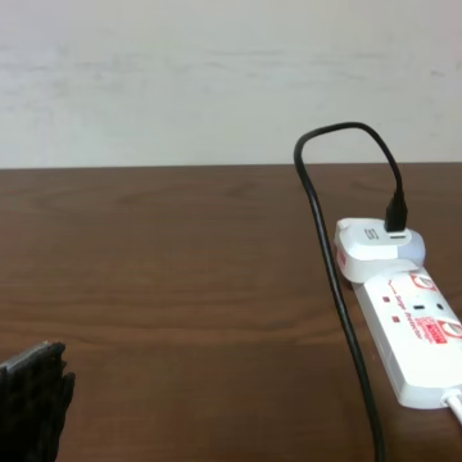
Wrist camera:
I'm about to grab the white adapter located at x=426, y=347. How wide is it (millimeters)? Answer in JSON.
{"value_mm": 65}

